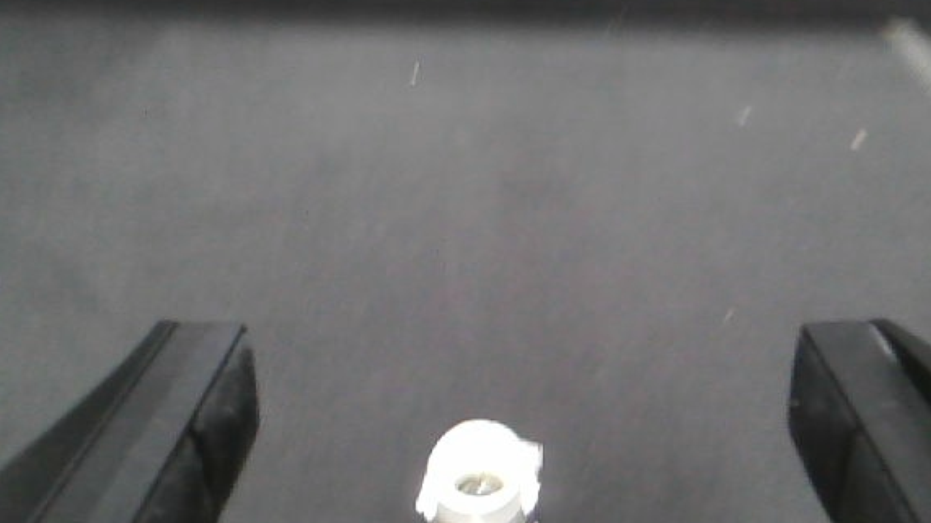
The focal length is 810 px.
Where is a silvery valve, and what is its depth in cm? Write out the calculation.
Location: (478, 494)
Endpoints: (420, 495), (537, 500)
Size in pixels = sqrt((537 - 420)^2 + (500 - 495)^2) = 117 px
True size ≈ 5.2 cm
Distance = focal length * true size / size in pixels = 810 * 5.2 / 117 = 36.0 cm
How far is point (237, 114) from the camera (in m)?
0.720
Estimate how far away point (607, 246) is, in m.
0.580
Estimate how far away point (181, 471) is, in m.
0.088
